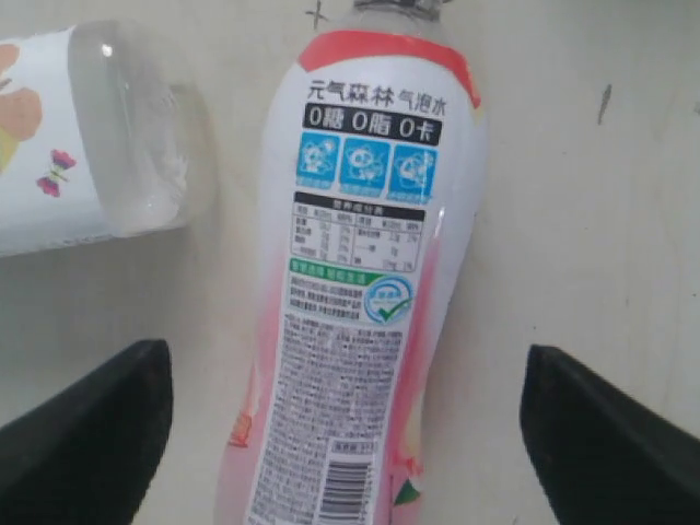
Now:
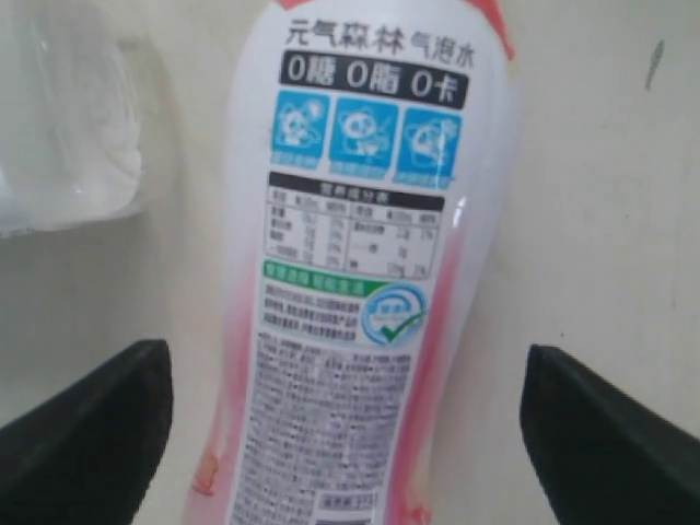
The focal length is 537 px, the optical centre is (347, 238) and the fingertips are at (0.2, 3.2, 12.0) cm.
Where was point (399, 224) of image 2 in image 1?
[391, 230]
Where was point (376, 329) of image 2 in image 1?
[375, 311]
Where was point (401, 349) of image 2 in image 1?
[395, 326]
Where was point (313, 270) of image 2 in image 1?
[327, 265]
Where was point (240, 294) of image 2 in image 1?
[271, 285]
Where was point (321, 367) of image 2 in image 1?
[334, 340]
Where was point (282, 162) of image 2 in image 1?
[304, 184]
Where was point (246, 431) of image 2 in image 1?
[275, 392]
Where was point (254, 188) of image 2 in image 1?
[283, 203]
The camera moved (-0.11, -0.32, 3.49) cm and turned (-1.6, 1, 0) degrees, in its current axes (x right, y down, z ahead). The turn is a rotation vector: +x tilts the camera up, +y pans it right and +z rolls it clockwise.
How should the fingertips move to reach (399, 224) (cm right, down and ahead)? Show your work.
In image 1: (391, 230)
Lens distortion: small
Corrected for the turn = (391, 230) rotated by (1.6, -1, 0) degrees = (382, 215)
Disparity in x = 382 − 399 = -17 px
Pixels from centre = 382 − 347 = 35 px
Depth = (focal length × move right − pixels from centre × move ahead) ÷ disparity = (537 × (-0.11) − 35 × 3.49) ÷ (-17) = (-59.07 − 122.15) ÷ (-17) = -181.22 ÷ (-17) = 10.7 cm
Right of the camera = (x − centre x) × depth ÷ focal length = (399 − 347) × 10.7 ÷ 537 = 1.0 cm
Down from the camera = (y − centre y) × depth ÷ focal length = (224 − 238) × 10.7 ÷ 537 = -0.3 cm
From the fingertips = (right, down, depth) − fingertips = (1.0, -0.3, 10.7) − (0.2, 3.2, 12.0) = (0.8, -3.5, -1.3) cm
If I closed now, would that point be between the fingertips? no
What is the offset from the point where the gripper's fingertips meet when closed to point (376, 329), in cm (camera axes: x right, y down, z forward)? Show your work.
In image 1: (375, 311)
Lens distortion: small
Corrected for the turn = (375, 311) rotated by (1.6, -1, 0) degrees = (366, 296)
Disparity in y = 296 − 329 = -33 px
Pixels from centre = 296 − 238 = 58 px
Depth = (focal length × move down − pixels from centre × move ahead) ÷ disparity = (537 × (-0.32) − 58 × 3.49) ÷ (-33) = (-171.84 − 202.42) ÷ (-33) = -374.26 ÷ (-33) = 11.3 cm
Right of the camera = (x − centre x) × depth ÷ focal length = (376 − 347) × 11.3 ÷ 537 = 0.6 cm
Down from the camera = (y − centre y) × depth ÷ focal length = (329 − 238) × 11.3 ÷ 537 = 1.9 cm
From the fingertips = (right, down, depth) − fingertips = (0.6, 1.9, 11.3) − (0.2, 3.2, 12.0) = (0.4, -1.3, -0.7) cm
If I closed now, would that point be between the fingertips? maybe
